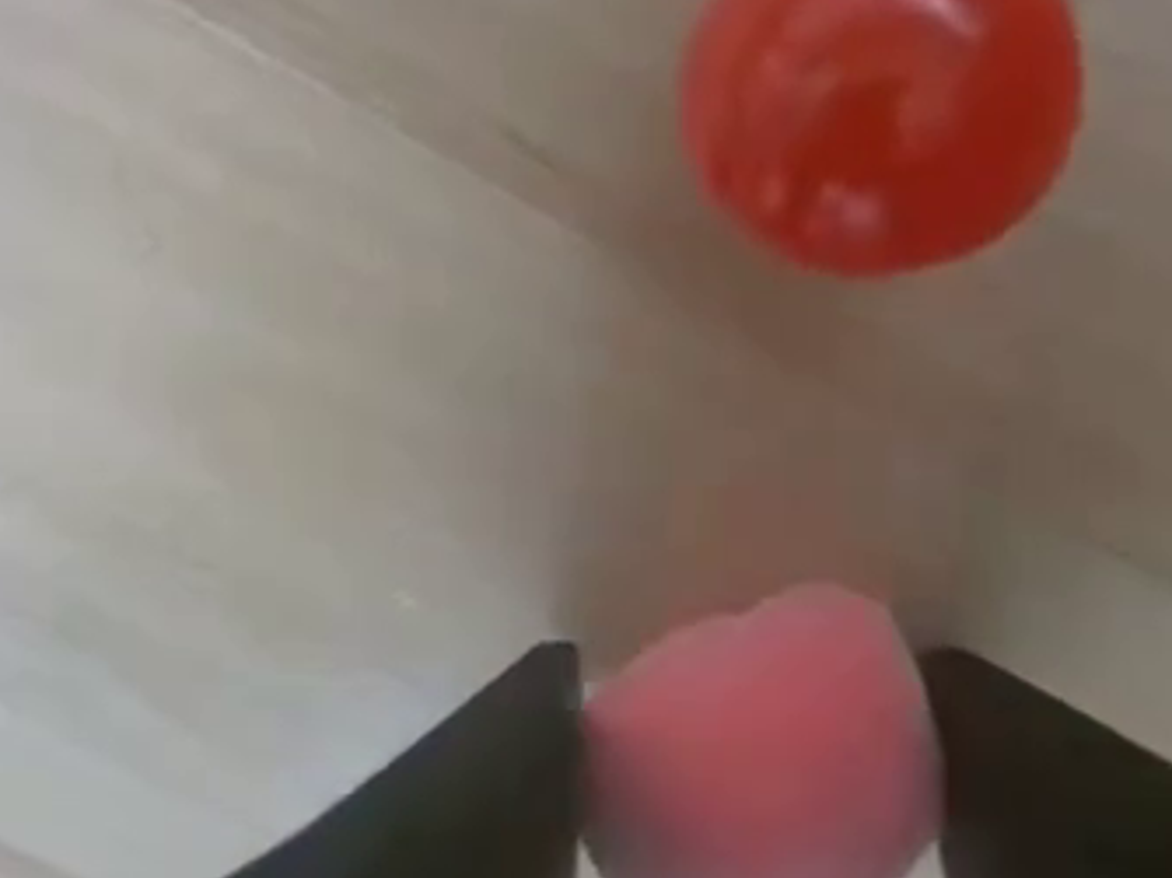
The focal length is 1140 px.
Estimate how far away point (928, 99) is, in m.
0.07
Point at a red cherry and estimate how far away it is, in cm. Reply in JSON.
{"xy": [883, 64], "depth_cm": 7.0}
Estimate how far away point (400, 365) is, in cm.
10.1
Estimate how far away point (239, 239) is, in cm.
9.6
